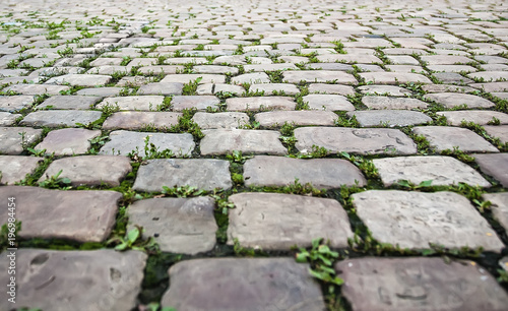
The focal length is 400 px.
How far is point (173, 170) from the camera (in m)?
0.551
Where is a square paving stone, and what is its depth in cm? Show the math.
Position in the image: (425, 221)
Opposite edges: (354, 204), (502, 243)
Apparent size = sqrt((502 - 354)^2 + (243 - 204)^2) = 153 px
True size: about 17.5 cm
Distance from the camera = focal length * true size / apparent size = 400 * 17.5 / 153 = 45.8 cm
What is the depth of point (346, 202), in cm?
49.1
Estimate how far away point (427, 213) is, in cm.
46.5
